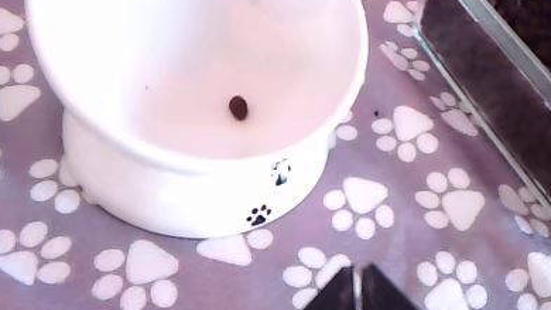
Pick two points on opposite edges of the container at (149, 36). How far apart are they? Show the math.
True size ≈ 11.9 cm
Edges: (27, 13), (344, 115)
Size in the image = sqrt((344 - 27)^2 + (115 - 13)^2) = 333 px
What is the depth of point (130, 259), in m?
0.26
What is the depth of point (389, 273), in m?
0.28
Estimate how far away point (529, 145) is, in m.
0.31
